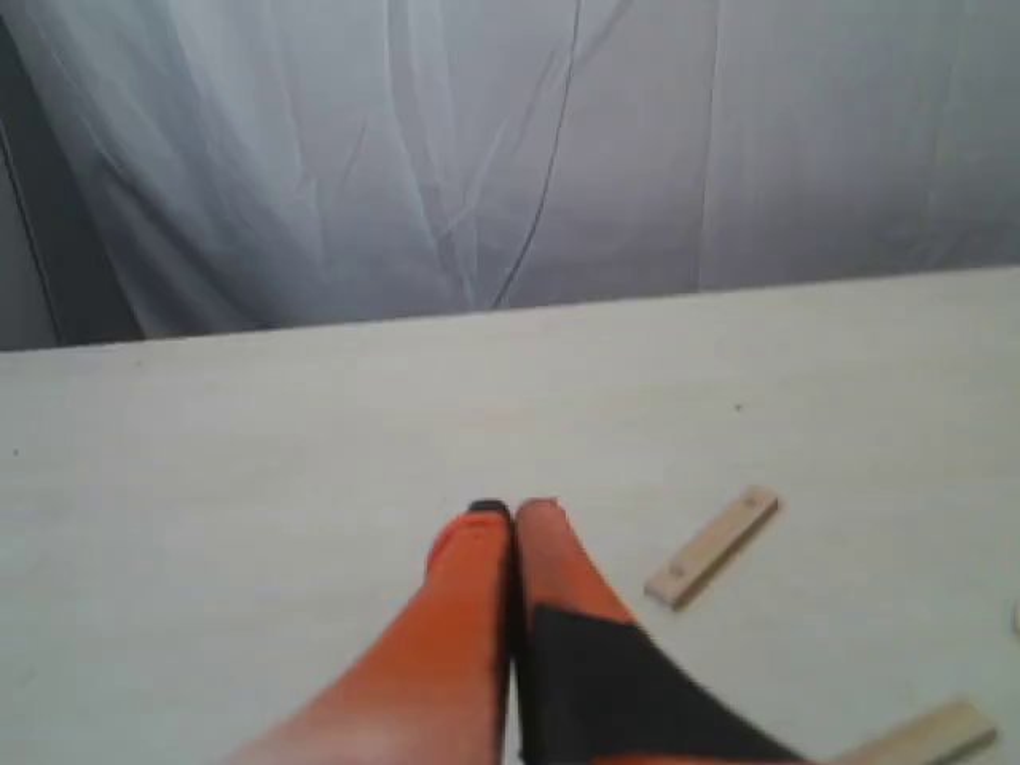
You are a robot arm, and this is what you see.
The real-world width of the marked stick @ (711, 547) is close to 2.2 cm.
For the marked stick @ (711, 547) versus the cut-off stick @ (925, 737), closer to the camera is the cut-off stick.
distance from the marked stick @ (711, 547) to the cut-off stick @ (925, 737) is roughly 12.8 cm
